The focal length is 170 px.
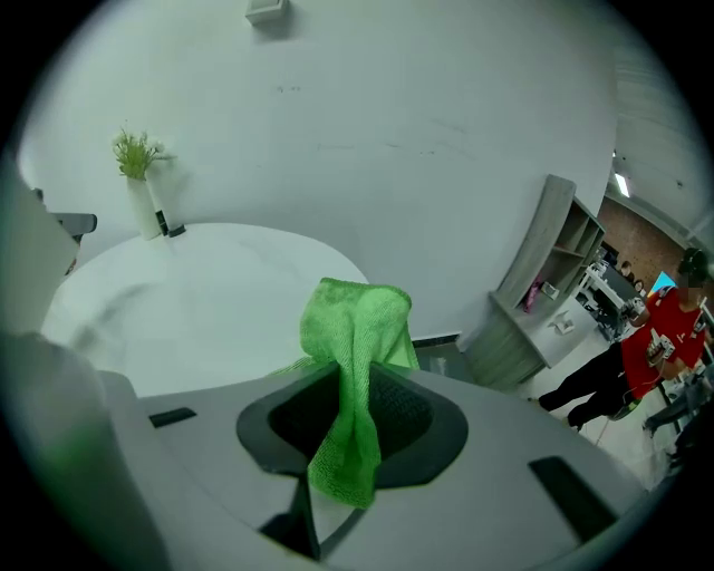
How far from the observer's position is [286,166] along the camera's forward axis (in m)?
0.359

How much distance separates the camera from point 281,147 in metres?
0.330

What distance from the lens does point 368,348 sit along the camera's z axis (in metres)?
0.113

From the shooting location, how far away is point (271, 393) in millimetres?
61

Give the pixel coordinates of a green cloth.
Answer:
[355,347]

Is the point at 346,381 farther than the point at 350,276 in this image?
No

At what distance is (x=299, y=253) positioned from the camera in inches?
9.98

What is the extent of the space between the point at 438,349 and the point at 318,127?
118.2 centimetres

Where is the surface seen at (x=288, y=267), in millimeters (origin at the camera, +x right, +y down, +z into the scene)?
(-95, -21, 223)

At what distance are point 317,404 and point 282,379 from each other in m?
0.024

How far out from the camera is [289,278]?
20.4 cm

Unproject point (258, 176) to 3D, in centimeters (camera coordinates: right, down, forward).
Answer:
(-25.7, -27.6, 36.1)

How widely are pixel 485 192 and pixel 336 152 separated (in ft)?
1.594

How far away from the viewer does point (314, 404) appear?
0.076 meters

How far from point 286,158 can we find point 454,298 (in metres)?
0.831

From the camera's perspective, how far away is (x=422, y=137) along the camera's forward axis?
1.128 feet

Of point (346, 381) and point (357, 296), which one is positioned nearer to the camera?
point (346, 381)

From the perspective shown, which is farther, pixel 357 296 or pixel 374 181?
pixel 374 181

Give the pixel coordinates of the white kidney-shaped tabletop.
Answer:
[169,302]
